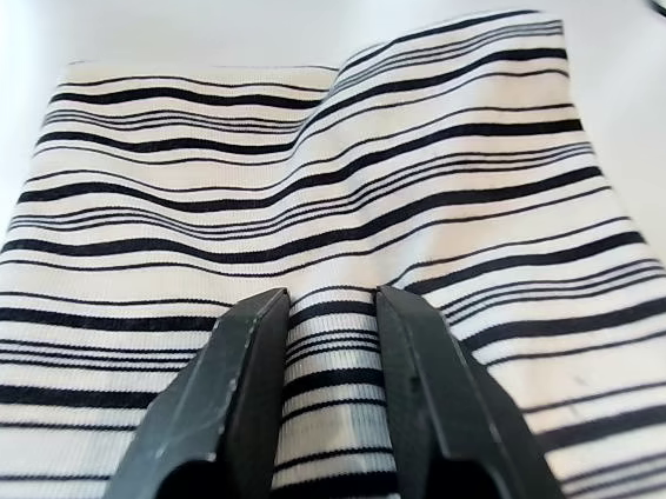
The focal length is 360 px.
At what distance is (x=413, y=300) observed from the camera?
0.08 m

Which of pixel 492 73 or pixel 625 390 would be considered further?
pixel 492 73

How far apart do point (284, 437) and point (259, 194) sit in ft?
0.25

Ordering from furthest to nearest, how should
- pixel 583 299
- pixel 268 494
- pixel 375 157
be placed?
pixel 375 157 > pixel 583 299 > pixel 268 494

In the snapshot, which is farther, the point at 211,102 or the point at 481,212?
the point at 211,102

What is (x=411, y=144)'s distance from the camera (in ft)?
0.39

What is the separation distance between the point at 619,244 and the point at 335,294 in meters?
0.08

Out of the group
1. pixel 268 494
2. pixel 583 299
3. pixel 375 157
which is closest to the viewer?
pixel 268 494

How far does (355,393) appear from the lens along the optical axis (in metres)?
0.08

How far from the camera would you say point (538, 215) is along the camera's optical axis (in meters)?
0.10

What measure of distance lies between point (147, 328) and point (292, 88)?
0.351 feet

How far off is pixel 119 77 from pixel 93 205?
0.208ft

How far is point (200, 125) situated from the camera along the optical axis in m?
0.14

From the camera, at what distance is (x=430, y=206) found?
0.354ft

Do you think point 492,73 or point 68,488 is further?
point 492,73

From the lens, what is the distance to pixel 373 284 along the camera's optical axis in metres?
0.10

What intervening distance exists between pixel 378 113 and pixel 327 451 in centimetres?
10.8

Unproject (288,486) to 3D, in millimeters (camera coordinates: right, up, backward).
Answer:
(-9, -51, -74)

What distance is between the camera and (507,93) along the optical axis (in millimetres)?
123

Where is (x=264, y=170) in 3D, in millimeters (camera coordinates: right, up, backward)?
(-25, 28, -131)

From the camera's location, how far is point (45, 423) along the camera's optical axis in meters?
0.07

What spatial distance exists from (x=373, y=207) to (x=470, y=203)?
0.03m

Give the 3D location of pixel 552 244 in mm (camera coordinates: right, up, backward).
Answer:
(61, 1, -99)
